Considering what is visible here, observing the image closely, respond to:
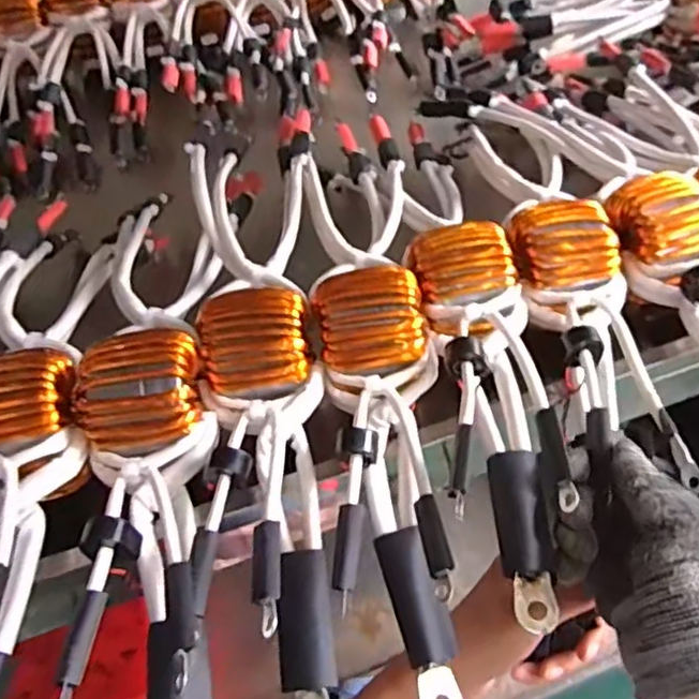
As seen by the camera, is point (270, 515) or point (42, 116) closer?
point (270, 515)

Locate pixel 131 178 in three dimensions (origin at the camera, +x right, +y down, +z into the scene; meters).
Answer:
(-0.226, -0.176, 0.720)

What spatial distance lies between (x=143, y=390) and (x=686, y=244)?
354 mm

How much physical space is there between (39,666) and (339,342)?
0.546 m

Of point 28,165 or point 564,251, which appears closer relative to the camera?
point 564,251

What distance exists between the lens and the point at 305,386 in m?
0.384

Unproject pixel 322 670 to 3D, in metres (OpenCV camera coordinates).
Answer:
(-0.013, 0.162, 0.323)

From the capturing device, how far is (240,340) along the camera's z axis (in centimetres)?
38.0

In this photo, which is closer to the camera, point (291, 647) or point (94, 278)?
point (291, 647)

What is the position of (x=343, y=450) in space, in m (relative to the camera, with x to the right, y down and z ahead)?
(-0.003, 0.056, 0.357)

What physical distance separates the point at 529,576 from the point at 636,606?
0.180 ft

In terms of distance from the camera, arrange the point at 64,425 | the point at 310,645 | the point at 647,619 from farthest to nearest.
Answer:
the point at 64,425 > the point at 310,645 > the point at 647,619

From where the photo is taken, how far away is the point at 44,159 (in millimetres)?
687

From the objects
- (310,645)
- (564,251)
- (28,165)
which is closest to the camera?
(310,645)

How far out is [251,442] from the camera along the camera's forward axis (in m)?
0.375

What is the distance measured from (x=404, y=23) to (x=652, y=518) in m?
0.808

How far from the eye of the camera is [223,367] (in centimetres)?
38.0

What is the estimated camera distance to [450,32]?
0.761 m

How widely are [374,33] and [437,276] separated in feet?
1.462

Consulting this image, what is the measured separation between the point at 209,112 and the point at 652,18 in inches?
18.37

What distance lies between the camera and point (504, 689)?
1028 millimetres

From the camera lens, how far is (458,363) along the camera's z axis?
37.5 centimetres

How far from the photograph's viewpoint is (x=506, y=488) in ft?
1.167
